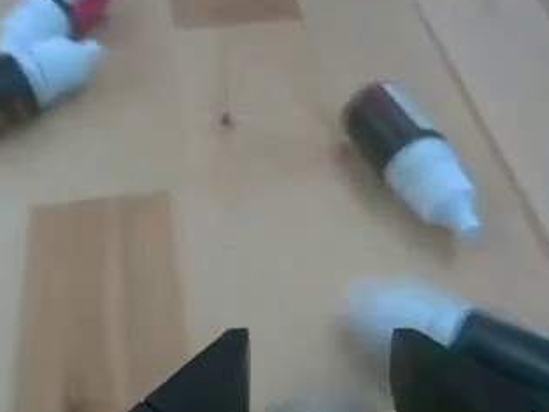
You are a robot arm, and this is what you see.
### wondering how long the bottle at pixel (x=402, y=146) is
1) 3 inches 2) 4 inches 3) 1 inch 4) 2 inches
4

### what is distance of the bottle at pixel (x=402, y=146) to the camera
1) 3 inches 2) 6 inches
2

